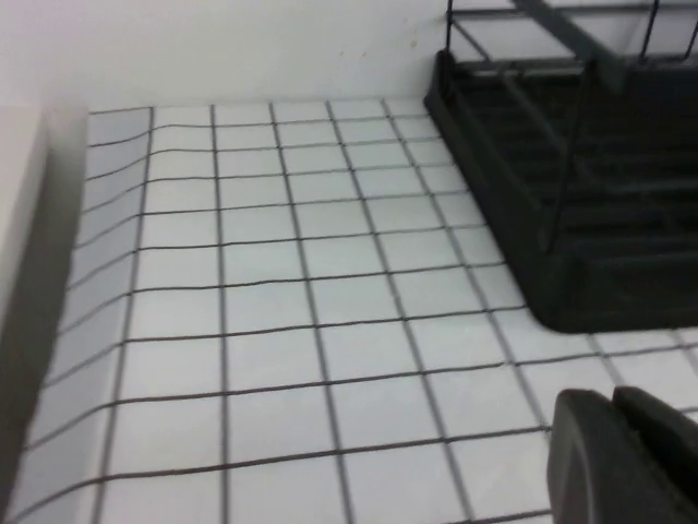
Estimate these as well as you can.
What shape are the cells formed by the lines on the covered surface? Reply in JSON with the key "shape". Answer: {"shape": "square"}
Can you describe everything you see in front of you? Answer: I see a surface covered in a white material with a grid of dark lines, running back to a plain pale wall. A black rack with slats and thin rods stands on the right, partly out of view. A dark, blurry part, probably of my gripper, shows at the bottom right corner.
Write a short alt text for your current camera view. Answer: Black rack on a white gridded surface
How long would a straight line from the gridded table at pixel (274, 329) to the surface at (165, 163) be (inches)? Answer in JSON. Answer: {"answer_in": 7.7}
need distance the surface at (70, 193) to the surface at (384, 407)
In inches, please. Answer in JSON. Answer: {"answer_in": 14.3}
